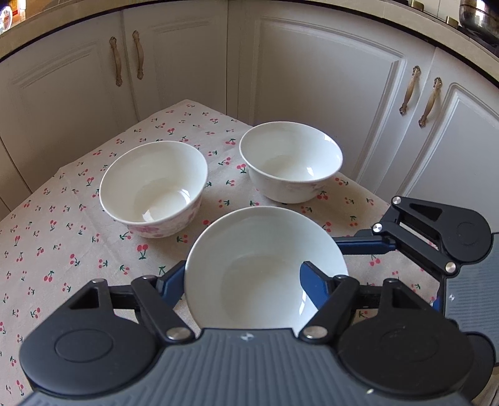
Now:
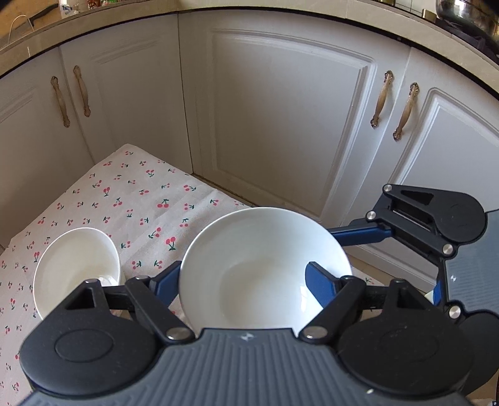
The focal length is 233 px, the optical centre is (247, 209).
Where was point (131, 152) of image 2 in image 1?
[191, 106]
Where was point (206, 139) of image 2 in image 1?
[244, 118]
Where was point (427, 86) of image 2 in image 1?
[448, 81]
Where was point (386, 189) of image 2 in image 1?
moved
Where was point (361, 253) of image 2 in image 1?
hidden
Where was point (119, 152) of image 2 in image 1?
[180, 105]
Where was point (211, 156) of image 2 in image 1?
hidden
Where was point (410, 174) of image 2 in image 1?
[432, 159]
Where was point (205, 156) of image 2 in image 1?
hidden
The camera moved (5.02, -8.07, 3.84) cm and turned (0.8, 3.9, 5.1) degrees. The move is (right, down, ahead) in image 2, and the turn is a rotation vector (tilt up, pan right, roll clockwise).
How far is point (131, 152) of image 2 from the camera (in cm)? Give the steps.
Same point in image 1: (191, 106)
Lens distortion: too large to triangulate
Depth: about 35.4 cm
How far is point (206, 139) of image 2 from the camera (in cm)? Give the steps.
Same point in image 1: (244, 118)
Lens distortion: too large to triangulate
Depth: about 81.1 cm
